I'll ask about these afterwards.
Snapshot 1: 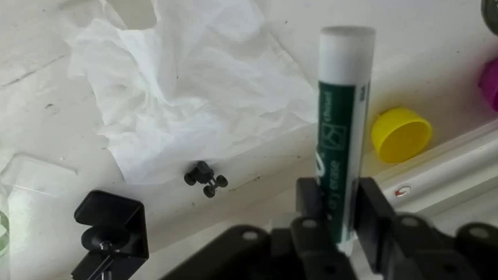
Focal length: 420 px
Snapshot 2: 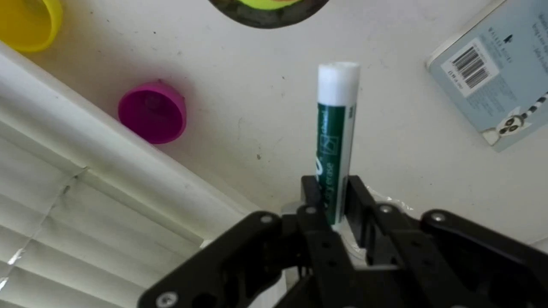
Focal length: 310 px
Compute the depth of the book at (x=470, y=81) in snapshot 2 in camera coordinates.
Roughly 12 inches.
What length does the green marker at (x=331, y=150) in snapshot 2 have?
Roughly 3 inches.
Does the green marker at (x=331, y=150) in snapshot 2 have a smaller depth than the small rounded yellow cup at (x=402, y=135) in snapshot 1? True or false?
True.
